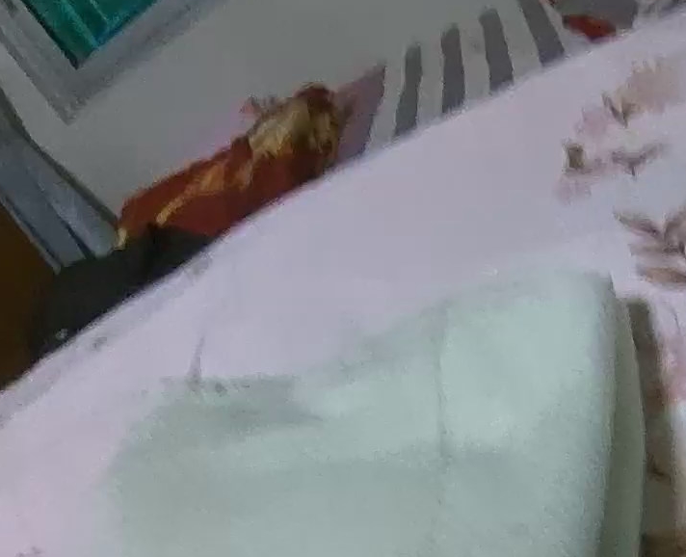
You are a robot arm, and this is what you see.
Operator: What distance separates the spot at pixel (454,277) from the camera, in metres? Number only.
Robot: 0.303
Operator: From the camera's point of view, is the spot at pixel (502,537) more than 0.3 metres away?
Robot: No.
Operator: What's the depth of the spot at pixel (381,315) in this frame, in metres? Number only.
Robot: 0.314
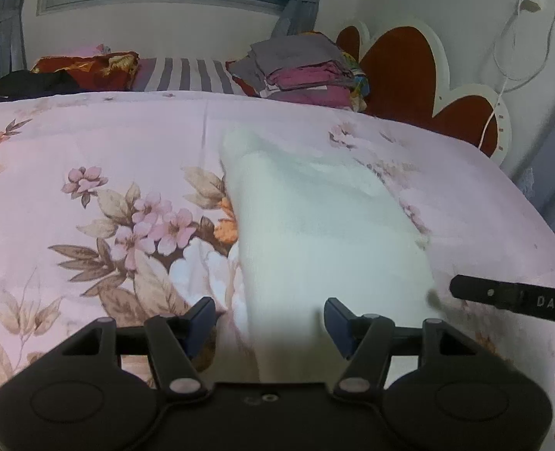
Operator: What distance separates the spot at pixel (372,157) from the camera, in metres? Number only.
Robot: 0.452
Operator: From the camera's point of view, is the spot at pixel (445,157) more than 1 metre away?
Robot: No.
Operator: What's the depth of the spot at pixel (290,87) in this frame, in metres? Number only.
Robot: 1.197
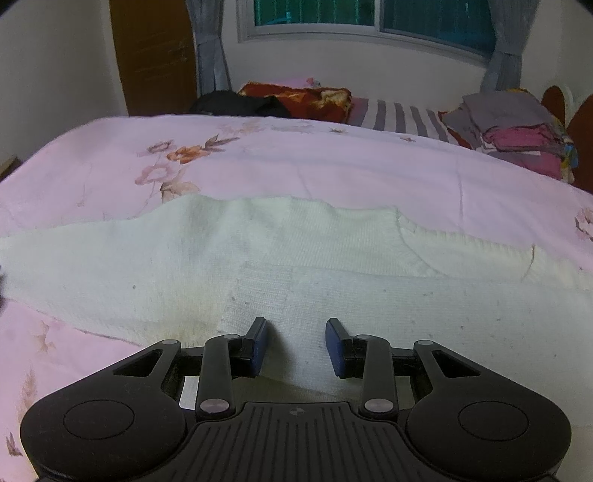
Operator: What distance separates the spot at pixel (322,99) from the camera, in metres? Number only.
Robot: 1.052
Operator: From the camera's point of view, is the spot at pixel (275,150) more than 0.15 metres away?
Robot: Yes.
Operator: What's the depth of the spot at pixel (177,265) in this frame, in metres? Number only.
Robot: 0.193
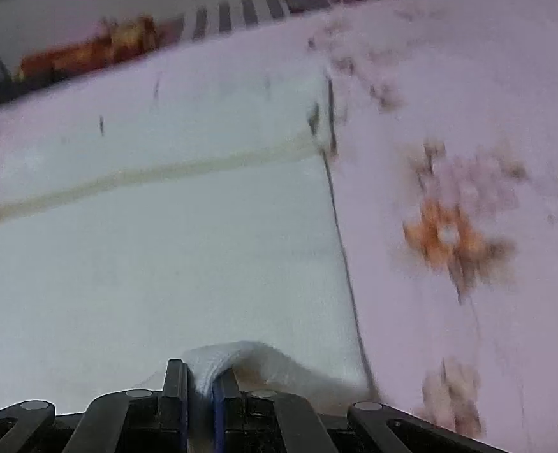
Operator: What distance separates the spot at pixel (320,22) from the camera, in metres? Number only.
Robot: 0.678
Operator: From the camera's point of view, is the spot at pixel (46,335) more than 0.2 metres away?
Robot: Yes.
Operator: What's the depth of the spot at pixel (379,287) in this frame, in metres? Number only.
Robot: 0.305
